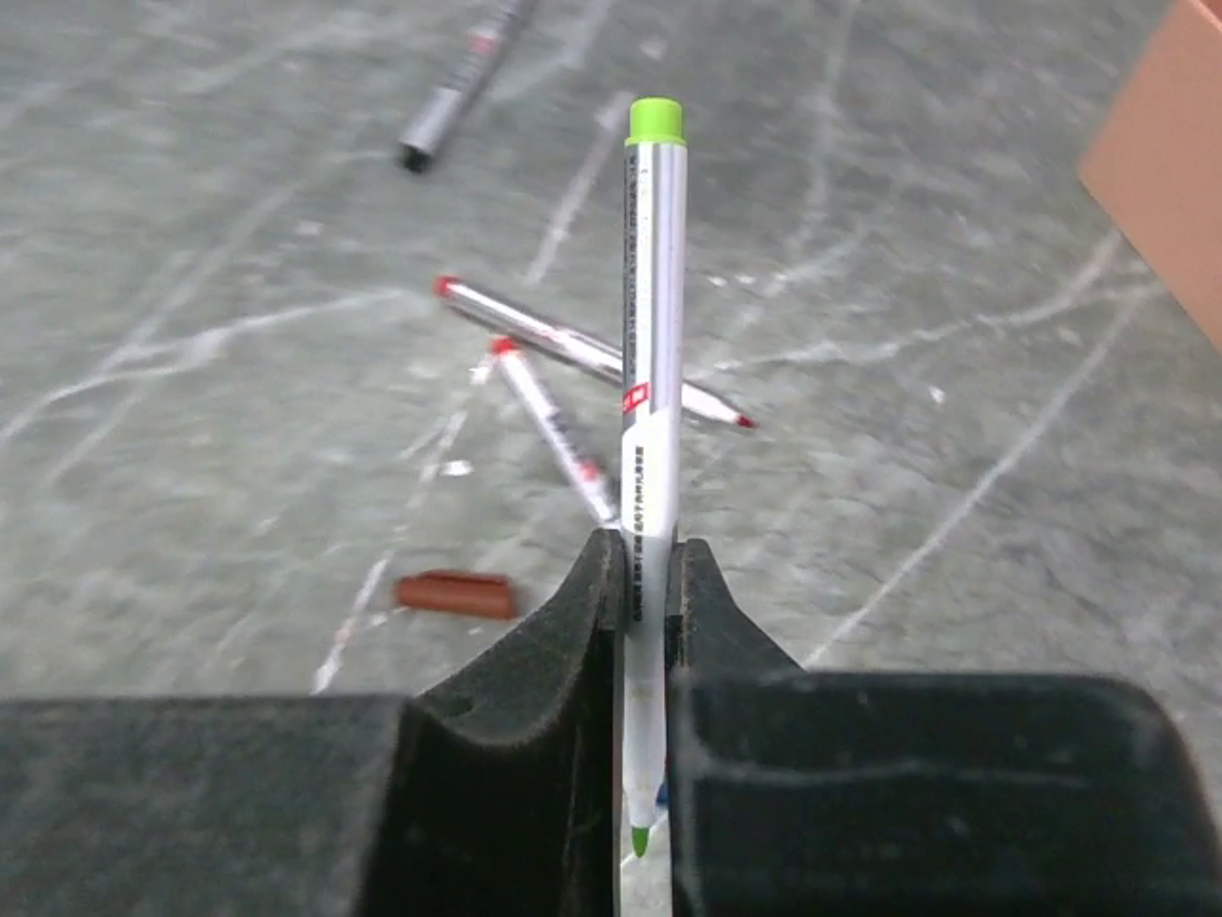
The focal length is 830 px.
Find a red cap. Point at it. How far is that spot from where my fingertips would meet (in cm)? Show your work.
Where the fingertips would meet: at (658, 559), depth ≈ 14.9 cm
Red cap: at (455, 595), depth ≈ 28.2 cm
Forward = object depth − fingertip depth = 28.2 − 14.9 = 13.3 cm
Right of the fingertips ≈ -7.5 cm
Down from the fingertips ≈ 2.9 cm
Distance = √(forward² + right² + down²) = √(13.3² + (-7.5)² + 2.9²) = 15.5 cm
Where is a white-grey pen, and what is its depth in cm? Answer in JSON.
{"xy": [653, 325], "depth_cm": 14.1}
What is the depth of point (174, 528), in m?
0.31
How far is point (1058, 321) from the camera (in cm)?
30.5
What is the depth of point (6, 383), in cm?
33.4
